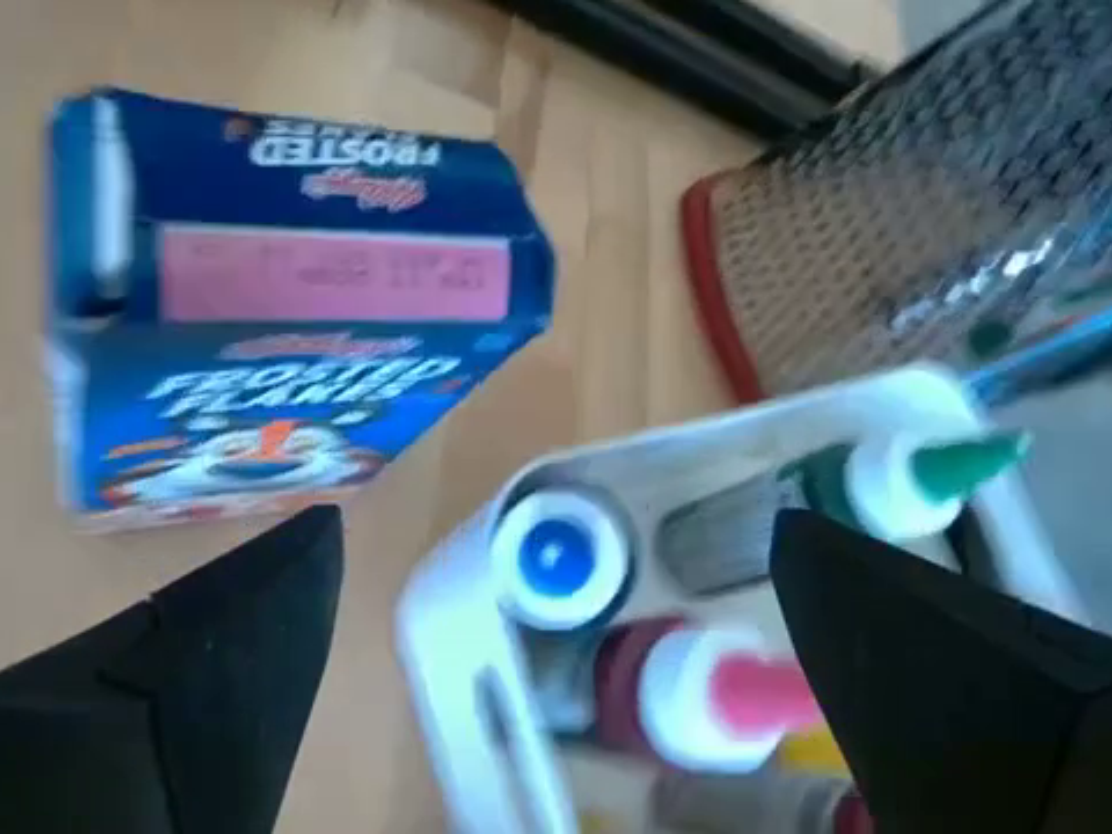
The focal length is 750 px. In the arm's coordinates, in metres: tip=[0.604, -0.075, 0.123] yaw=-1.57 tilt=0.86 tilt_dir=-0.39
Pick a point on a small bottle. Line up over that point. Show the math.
Small bottle: pixel (557, 547)
Where the gripper would land: (346, 640)
Offset right in the image ≈ 0.023 m
Offset up in the image ≈ 0.011 m
Image right, in the arm's axes = (cos(yaw), sin(yaw)) = (cos(-1.57), sin(-1.57)) = (0.001, -1.000)
Image up, in the arm's axes = (-sin(yaw), cos(yaw)) = (1.000, 0.001)
Move = offset right × image right + offset up × image up = 0.023 × (0.001, -1.000) + 0.011 × (1.000, 0.001) = (0.011, -0.023) m
Target = tip + move = (0.604, -0.075) + (0.011, -0.023) = (0.615, -0.098) m
Distance to move = √(0.011² + (-0.023)²) = 0.025 m
Lined up before the move (within 0.02 m)? 0.025 ≥ 0.02, so no
